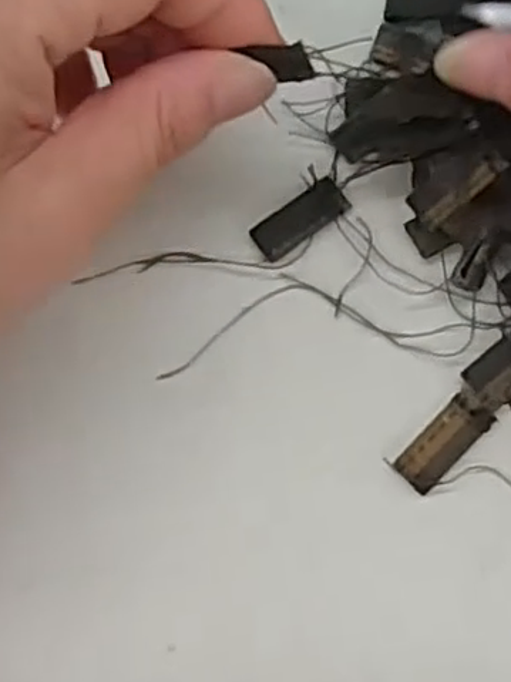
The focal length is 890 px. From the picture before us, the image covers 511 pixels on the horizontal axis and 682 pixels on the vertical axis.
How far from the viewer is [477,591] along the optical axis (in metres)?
0.203

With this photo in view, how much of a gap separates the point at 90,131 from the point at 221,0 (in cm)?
3.4

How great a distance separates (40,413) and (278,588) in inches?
2.62

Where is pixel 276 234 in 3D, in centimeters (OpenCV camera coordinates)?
(0.5, -2.5, 21.0)

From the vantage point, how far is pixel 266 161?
0.697ft

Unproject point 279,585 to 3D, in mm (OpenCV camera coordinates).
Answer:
(6, 54, 209)

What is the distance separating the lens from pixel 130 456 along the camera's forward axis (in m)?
0.211

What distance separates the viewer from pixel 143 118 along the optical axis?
155mm

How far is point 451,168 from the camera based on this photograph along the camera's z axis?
19.3 centimetres

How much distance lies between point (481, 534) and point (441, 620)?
0.80 inches

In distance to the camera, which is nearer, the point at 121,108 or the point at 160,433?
the point at 121,108

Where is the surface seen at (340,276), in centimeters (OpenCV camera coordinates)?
(2.0, -1.5, 20.9)

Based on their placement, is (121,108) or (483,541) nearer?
(121,108)

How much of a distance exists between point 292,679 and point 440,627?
0.034 meters

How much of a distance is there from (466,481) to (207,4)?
0.385 feet

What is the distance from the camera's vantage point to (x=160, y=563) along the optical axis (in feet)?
0.689

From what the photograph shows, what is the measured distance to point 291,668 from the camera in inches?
8.15

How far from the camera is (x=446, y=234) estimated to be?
0.201m

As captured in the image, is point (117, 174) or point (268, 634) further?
point (268, 634)

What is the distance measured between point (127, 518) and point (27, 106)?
10.7 cm

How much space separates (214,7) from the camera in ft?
0.509
